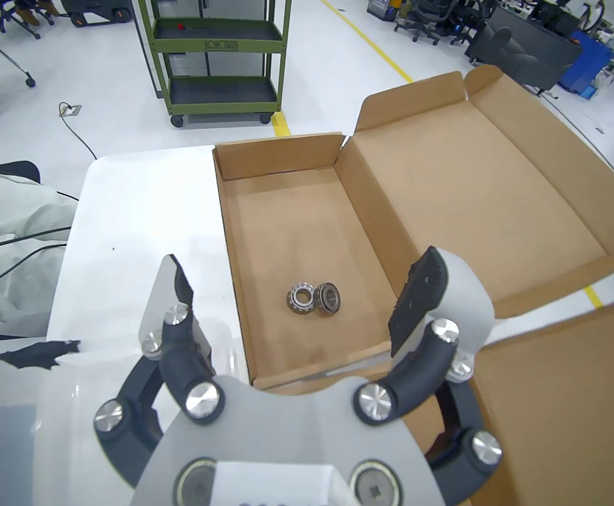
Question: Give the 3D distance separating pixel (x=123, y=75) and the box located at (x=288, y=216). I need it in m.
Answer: Roughly 2.080m.

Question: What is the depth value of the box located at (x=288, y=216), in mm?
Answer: The box located at (x=288, y=216) sits about 353mm away.

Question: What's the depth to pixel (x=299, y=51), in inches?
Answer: The depth is 76.0in.

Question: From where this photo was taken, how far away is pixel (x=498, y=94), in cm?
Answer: Looks like 32.5cm.

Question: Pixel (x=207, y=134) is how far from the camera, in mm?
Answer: Roughly 1300mm from the viewpoint.

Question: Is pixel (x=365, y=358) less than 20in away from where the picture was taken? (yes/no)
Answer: yes

